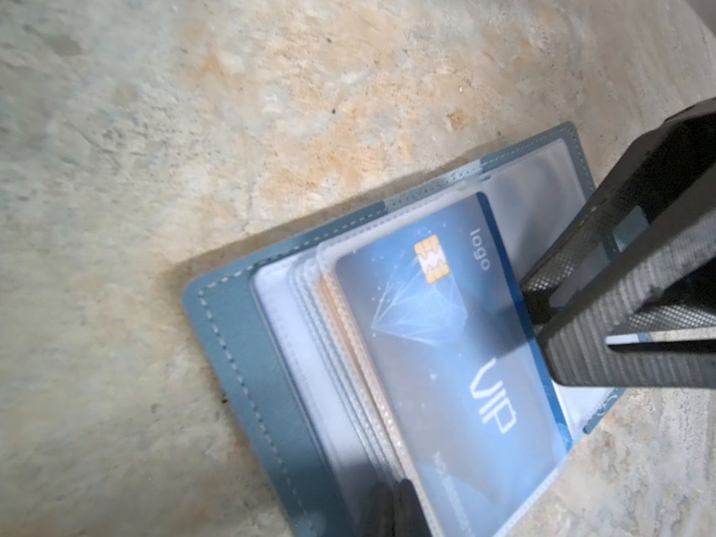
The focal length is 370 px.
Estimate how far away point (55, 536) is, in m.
0.070
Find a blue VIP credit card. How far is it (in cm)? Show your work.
Position in the image: (428, 286)
Edge pixels: (406, 226), (520, 505)
Size in the image = √((520 - 406)² + (505 - 226)²) = 301 px
True size ≈ 8.5 cm
Distance = focal length × true size / size in the image = 370 × 8.5 / 301 = 10.4 cm
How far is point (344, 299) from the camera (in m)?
0.090
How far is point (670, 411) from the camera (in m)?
0.187
